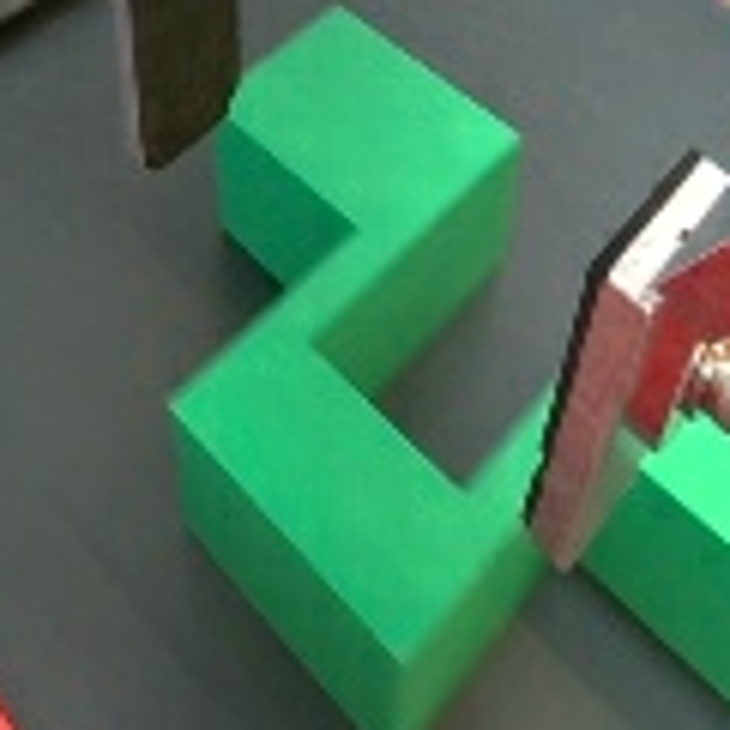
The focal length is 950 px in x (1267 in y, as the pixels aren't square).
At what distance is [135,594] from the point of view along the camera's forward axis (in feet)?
0.631

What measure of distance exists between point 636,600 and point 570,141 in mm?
118

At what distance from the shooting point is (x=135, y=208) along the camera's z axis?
25.6 cm

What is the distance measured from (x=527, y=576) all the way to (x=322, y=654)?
1.75 inches

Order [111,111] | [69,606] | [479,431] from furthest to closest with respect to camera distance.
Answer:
[111,111] → [479,431] → [69,606]

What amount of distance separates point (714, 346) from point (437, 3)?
0.221m

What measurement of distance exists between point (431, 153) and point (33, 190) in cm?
11.2

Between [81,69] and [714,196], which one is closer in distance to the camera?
[714,196]

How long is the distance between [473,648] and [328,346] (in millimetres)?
55

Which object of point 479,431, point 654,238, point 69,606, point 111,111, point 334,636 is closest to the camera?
point 654,238

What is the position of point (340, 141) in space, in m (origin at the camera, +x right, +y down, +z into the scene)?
(-0.006, -0.039, 0.225)

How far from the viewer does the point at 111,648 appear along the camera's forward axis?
0.185 meters

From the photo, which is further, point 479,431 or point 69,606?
point 479,431

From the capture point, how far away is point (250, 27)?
0.303 meters

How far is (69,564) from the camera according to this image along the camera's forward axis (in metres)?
0.195

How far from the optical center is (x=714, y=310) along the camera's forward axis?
99 mm

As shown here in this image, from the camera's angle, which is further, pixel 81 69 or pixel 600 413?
pixel 81 69

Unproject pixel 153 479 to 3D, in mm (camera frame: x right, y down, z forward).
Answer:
(-47, 19, 208)

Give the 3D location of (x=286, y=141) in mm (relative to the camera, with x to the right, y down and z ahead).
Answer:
(-19, -39, 224)

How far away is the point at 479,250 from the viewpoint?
23.8 cm

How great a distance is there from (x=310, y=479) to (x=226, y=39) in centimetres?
5.9

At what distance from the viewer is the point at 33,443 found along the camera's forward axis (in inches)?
8.32

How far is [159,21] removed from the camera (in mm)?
148
